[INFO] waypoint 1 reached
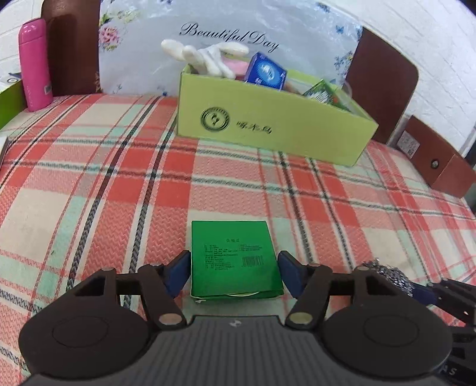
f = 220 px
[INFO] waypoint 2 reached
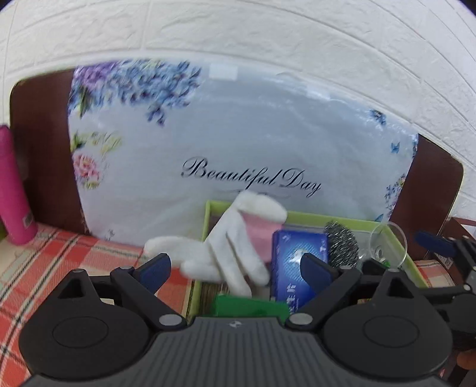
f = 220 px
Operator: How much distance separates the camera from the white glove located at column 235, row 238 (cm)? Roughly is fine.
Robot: 20 centimeters
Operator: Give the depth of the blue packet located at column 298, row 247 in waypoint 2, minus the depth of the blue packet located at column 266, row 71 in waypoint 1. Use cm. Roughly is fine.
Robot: -6 centimeters
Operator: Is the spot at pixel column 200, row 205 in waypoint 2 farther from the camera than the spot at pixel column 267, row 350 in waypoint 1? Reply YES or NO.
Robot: YES
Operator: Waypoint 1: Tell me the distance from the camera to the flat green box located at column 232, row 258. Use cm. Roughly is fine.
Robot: 14 centimeters
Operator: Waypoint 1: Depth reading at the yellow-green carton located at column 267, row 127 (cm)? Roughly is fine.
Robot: 27 centimeters
